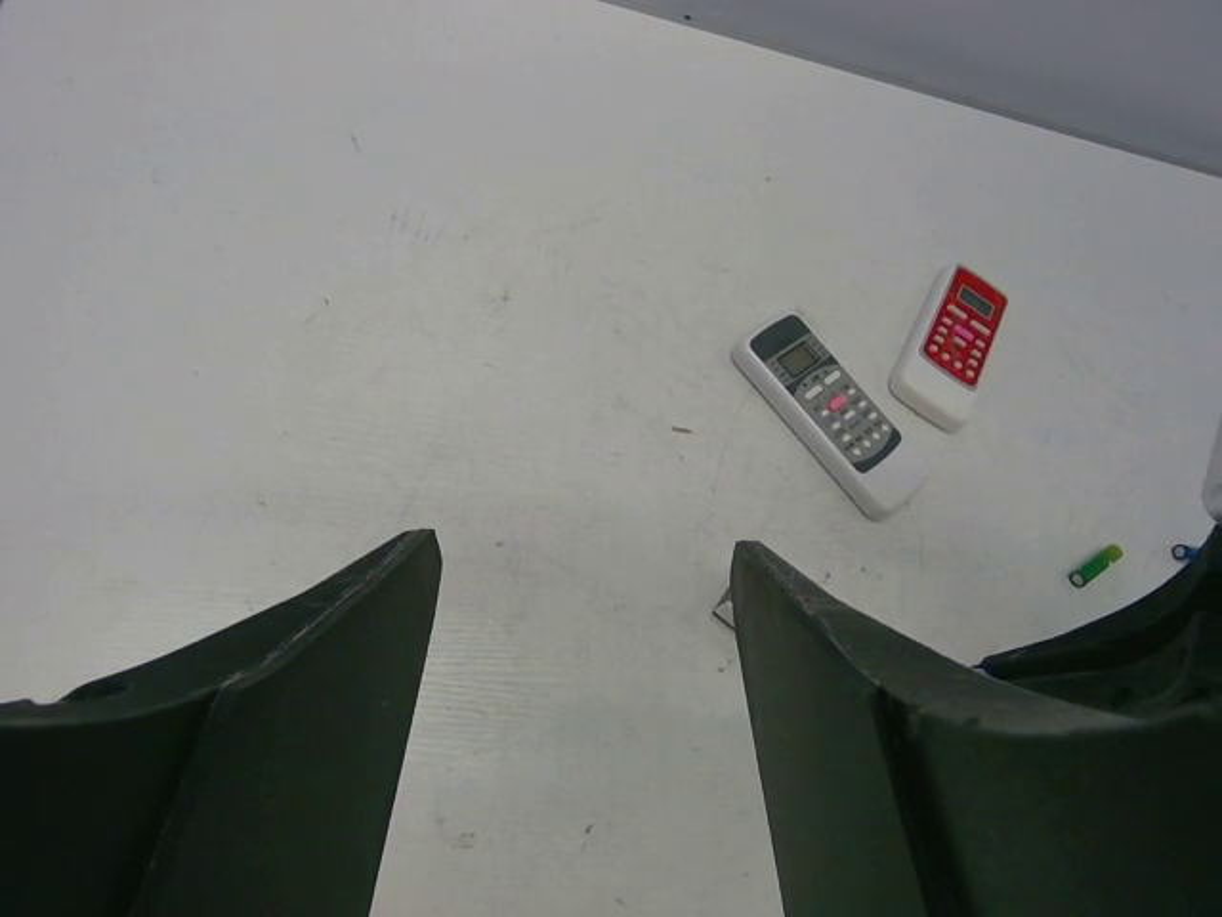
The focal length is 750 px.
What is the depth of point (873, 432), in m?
0.44
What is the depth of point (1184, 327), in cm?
59.4
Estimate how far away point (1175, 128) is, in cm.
70.0
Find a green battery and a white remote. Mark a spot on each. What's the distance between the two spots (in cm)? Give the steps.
Green battery: at (1110, 554), depth ≈ 46.2 cm
White remote: at (783, 358), depth ≈ 44.0 cm
Gap in the image plane ≈ 24.0 cm
Depth gap = 46.2 - 44.0 = 2.2 cm
Total distance = √(gap in the image plane² + depth gap²) = √(24.0² + 2.2²) = 24.1 cm
